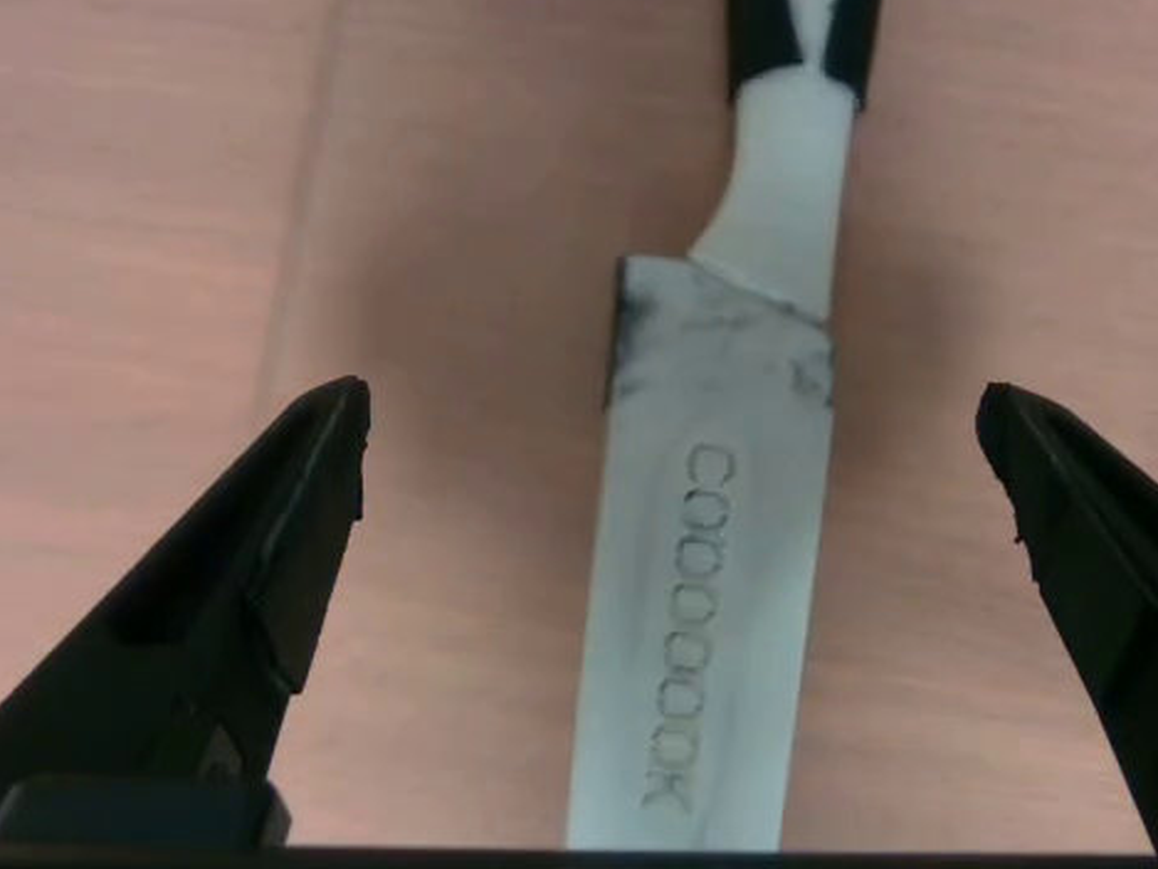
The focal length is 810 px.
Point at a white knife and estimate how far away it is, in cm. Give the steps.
Position in the image: (719, 378)
Opposite edges: (611, 401), (830, 426)
Size in pixels = √((830 - 611)² + (426 - 401)²) = 220 px
Physical size ≈ 4.7 cm
Distance from the camera = focal length × physical size / size in pixels = 810 × 4.7 / 220 = 17.3 cm
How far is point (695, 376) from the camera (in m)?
0.17
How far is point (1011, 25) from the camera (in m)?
0.19
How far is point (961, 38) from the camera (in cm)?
19.2
